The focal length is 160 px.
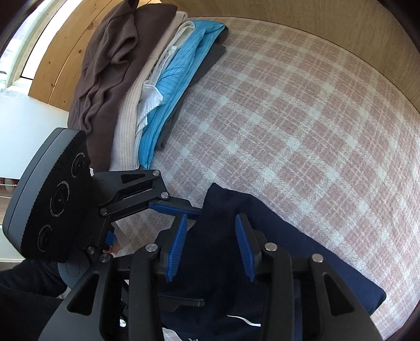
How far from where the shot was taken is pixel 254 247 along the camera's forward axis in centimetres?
7.7

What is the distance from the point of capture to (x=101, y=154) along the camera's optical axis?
0.157 m

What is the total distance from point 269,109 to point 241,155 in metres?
0.052

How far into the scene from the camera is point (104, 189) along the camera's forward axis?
0.391 feet

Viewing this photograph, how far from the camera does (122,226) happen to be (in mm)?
233

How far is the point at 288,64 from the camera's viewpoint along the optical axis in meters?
0.127

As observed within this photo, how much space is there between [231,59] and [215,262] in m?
0.229

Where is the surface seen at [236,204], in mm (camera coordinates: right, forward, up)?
(22, 139, -25)

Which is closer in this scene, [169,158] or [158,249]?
[158,249]

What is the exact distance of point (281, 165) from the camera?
129 millimetres

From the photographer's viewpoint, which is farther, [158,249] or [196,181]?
[196,181]

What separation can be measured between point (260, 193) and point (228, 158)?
0.045 m

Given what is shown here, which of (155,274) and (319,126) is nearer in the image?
(155,274)

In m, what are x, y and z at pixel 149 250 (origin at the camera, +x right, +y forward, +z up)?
(-0.031, 0.072, -0.038)

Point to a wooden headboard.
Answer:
[341, 23]

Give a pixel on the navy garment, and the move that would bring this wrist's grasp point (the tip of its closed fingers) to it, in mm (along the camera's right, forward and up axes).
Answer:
(212, 262), offset (1, 12, -47)

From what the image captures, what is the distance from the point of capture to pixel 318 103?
0.373 ft

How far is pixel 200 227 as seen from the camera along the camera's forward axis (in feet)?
0.487

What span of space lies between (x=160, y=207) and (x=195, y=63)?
163mm
